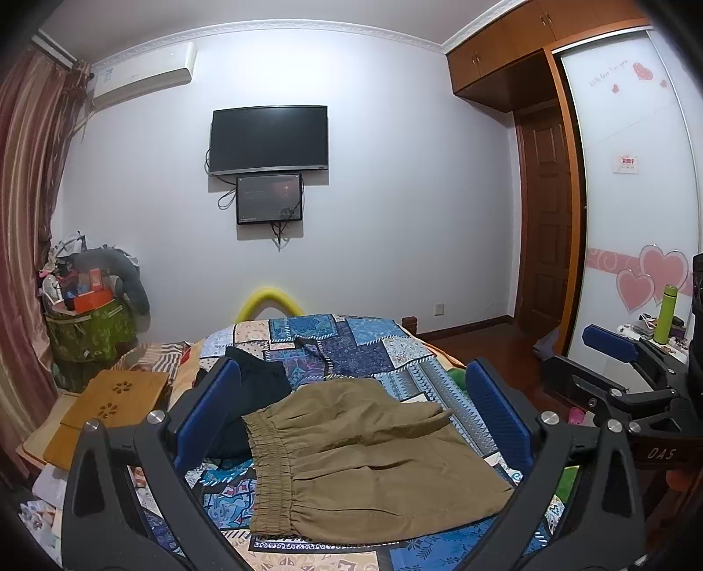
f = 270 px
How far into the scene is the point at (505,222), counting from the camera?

It's 2119 millimetres away.

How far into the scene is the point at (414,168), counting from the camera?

It's 1767 millimetres away.

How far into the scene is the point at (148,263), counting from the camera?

It's 1393 millimetres away.

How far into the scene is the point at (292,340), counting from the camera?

It's 919 millimetres away.

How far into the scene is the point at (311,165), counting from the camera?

It's 1513 millimetres away.

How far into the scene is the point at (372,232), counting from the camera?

It's 1782 millimetres away.

